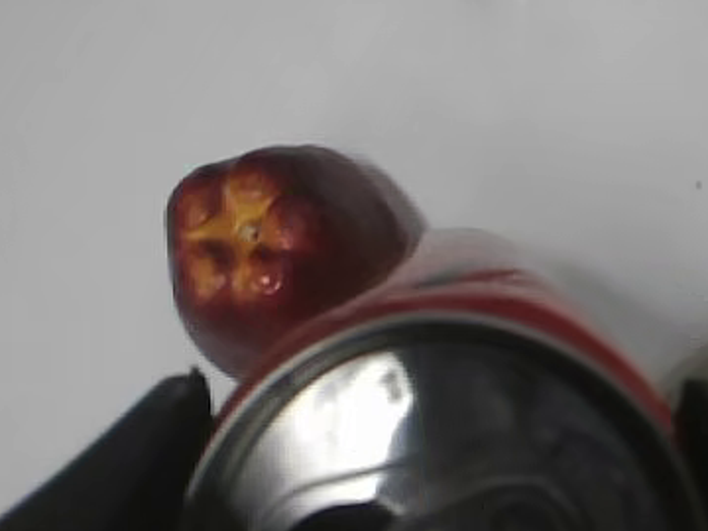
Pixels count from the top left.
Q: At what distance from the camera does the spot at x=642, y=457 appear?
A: The camera is 0.092 meters from the spot at x=642, y=457.
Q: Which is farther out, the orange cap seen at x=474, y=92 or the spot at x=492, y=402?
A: This photo doesn't show any orange cap.
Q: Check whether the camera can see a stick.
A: Nope
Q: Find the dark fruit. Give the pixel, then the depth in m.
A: x=260, y=246, 0.268 meters
